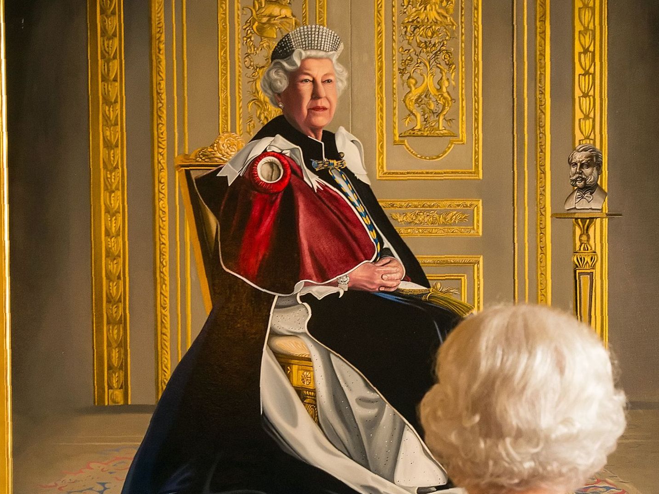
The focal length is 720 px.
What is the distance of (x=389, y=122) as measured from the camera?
2.57 meters

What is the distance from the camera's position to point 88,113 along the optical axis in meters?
2.63

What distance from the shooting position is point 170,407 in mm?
2612

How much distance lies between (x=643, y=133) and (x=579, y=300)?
25.0 inches

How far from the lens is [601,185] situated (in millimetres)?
2534

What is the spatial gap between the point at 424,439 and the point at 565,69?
1.39 metres

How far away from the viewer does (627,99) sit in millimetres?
2522

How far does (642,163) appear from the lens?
2522 millimetres

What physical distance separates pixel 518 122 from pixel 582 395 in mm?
1517

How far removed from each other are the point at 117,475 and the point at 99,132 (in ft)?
4.04

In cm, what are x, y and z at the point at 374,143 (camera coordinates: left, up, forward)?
(-16, 37, 258)

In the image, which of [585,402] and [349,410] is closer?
[585,402]

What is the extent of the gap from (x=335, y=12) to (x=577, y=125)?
947mm

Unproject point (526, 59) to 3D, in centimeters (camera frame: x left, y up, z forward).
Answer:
(-70, 66, 254)

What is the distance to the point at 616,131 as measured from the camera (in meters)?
2.53

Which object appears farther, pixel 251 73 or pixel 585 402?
pixel 251 73

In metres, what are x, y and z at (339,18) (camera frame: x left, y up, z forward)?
(-0.04, 0.81, 2.57)

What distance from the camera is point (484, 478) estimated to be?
1.28 m

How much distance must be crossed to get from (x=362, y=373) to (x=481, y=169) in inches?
32.7

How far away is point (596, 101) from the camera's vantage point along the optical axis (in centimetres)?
252
